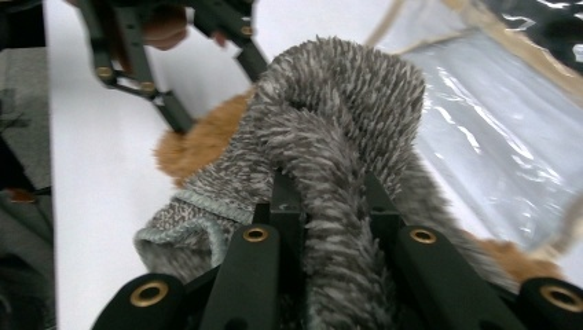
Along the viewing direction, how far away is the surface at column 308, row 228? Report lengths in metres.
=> The surface at column 308, row 228 sits about 0.076 metres away.
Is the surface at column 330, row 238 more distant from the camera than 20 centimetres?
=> Nope.
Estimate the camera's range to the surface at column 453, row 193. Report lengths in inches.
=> The camera is 10.0 inches from the surface at column 453, row 193.
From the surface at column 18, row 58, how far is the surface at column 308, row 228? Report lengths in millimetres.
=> Roughly 1779 millimetres.
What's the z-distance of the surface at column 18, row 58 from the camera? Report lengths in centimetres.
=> It's about 130.0 centimetres away.
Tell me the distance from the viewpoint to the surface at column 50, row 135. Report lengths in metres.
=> 1.085 metres from the camera.
